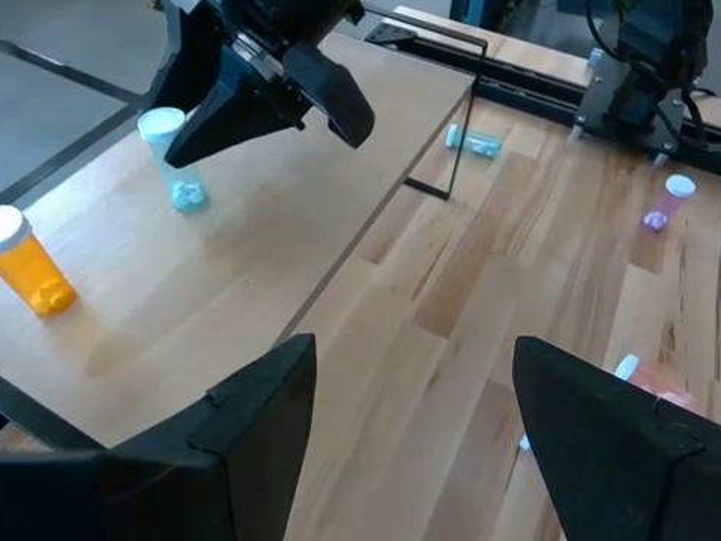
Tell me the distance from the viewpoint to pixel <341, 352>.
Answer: 16.9in
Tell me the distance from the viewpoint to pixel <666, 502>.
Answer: 2.3in
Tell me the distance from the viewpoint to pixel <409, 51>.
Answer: 28.7in
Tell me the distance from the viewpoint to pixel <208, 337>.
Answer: 10.5in
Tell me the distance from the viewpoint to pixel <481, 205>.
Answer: 21.4in
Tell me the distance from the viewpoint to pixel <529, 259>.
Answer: 19.5in
